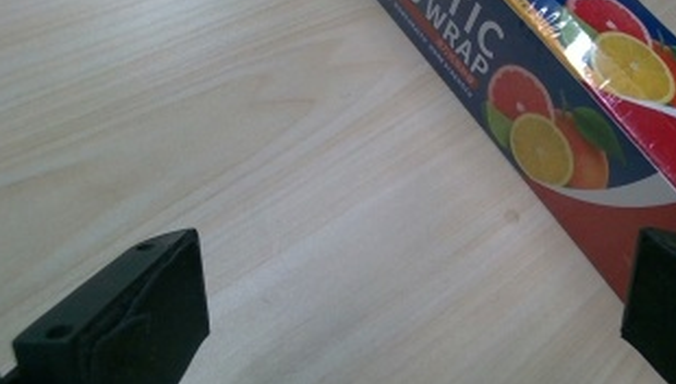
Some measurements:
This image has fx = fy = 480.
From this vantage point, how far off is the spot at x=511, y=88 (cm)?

17.7 cm

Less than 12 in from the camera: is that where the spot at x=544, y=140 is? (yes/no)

yes

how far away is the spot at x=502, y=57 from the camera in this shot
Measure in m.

0.175 m

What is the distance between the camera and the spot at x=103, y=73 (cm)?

19.2 cm

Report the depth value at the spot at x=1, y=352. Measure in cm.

14.3 cm

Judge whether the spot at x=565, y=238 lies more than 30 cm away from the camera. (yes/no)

no

